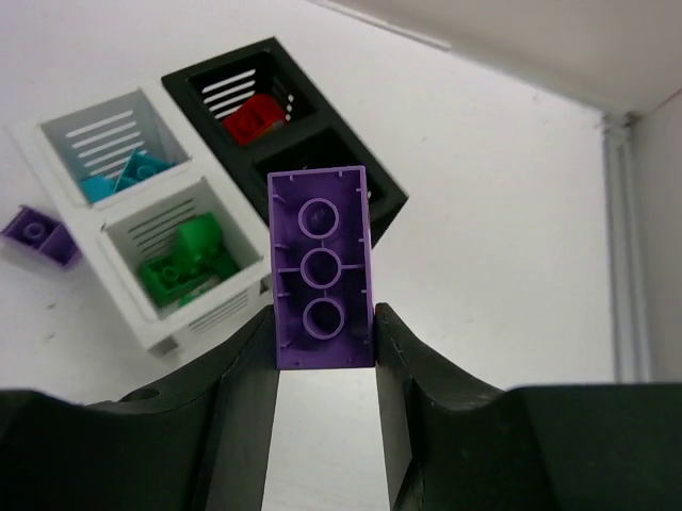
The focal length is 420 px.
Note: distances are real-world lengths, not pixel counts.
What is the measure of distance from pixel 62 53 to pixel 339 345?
513mm

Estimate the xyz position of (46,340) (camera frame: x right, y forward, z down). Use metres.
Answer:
(-0.251, 0.353, 0.069)

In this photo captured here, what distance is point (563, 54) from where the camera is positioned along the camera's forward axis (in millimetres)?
608

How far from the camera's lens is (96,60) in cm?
46.6

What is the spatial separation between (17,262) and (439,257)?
40.9cm

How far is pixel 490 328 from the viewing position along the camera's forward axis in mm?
450

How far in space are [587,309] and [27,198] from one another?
60.2cm

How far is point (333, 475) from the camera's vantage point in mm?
362

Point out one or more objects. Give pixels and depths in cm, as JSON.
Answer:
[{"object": "containers", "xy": [149, 198], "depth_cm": 28.1}, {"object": "red brick", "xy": [256, 115], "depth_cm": 37.5}, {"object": "purple brick", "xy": [321, 266], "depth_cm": 14.2}]

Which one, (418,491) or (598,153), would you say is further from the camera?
(598,153)

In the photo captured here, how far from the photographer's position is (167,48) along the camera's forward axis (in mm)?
493

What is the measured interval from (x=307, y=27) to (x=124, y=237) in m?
0.411

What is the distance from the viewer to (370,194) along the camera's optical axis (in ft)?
1.101

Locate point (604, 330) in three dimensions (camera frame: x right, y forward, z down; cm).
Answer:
(30.2, 48.2, 8.3)

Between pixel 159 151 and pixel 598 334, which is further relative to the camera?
pixel 598 334

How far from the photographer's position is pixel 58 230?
348 mm

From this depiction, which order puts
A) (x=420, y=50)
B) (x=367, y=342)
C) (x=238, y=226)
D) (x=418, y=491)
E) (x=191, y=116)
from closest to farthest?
(x=418, y=491) → (x=367, y=342) → (x=238, y=226) → (x=191, y=116) → (x=420, y=50)

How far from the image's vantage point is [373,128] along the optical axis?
51.7cm
